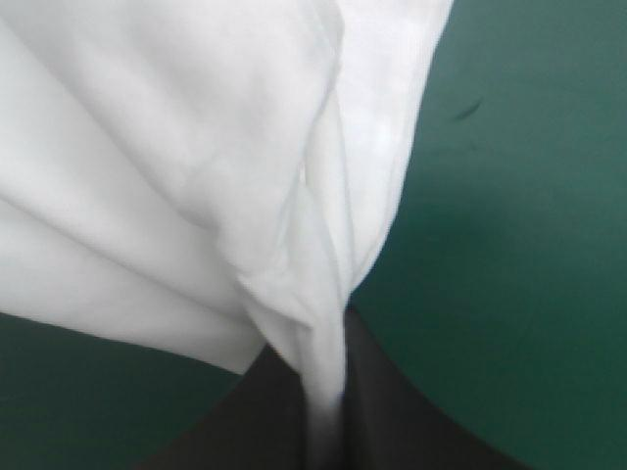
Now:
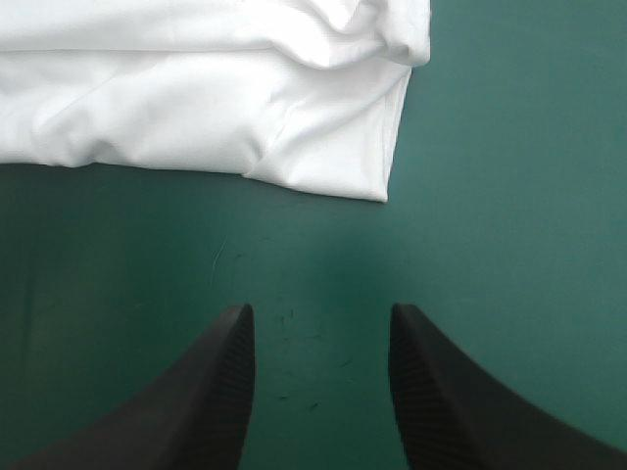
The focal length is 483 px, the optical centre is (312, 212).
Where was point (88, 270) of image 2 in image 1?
out of view
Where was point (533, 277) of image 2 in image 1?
out of view
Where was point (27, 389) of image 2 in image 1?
out of view
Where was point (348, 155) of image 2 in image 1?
out of view
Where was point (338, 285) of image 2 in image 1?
out of view
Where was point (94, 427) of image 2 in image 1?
on the gripper
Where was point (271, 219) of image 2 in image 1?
out of view
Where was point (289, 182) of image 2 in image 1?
out of view
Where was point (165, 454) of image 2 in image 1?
on the gripper
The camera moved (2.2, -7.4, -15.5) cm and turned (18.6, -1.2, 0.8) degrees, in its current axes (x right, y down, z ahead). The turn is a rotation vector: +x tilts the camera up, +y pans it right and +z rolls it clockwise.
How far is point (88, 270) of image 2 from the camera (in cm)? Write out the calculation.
Match in image 1: out of view, so can't triangulate
Estimated depth ~ 30.5 cm
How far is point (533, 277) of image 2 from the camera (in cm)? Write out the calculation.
Match in image 1: out of view, so can't triangulate
Estimated depth ~ 28.3 cm
